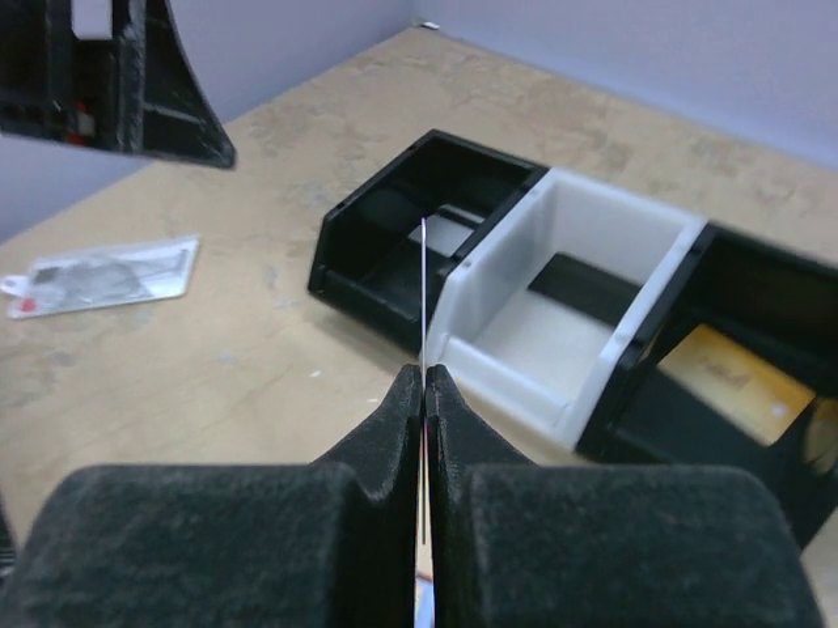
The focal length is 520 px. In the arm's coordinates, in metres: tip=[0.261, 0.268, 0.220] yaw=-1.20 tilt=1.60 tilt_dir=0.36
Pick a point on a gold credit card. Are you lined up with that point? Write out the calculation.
Gold credit card: pixel (746, 389)
Where the gripper would land if lowered straight down: (462, 568)
Gap right in the picture ~ 0.202 m
Gap up in the picture ~ 0.106 m
Picture right, in the arm's axes = (cos(yaw), sin(yaw)) = (cos(-1.20), sin(-1.20)) = (0.362, -0.932)
Picture up, in the arm's axes = (-sin(yaw), cos(yaw)) = (0.932, 0.362)
Move = gap right * picture right + gap up * picture up = 0.202 * (0.362, -0.932) + 0.106 * (0.932, 0.362) = (0.172, -0.150) m
Goal = tip + move = (0.261, 0.268) + (0.172, -0.150) = (0.433, 0.118) m
Length of the move = sqrt(0.172**2 + (-0.150)**2) = 0.228 m
Lined up (within 0.02 m)? 0.228 >= 0.02, so no
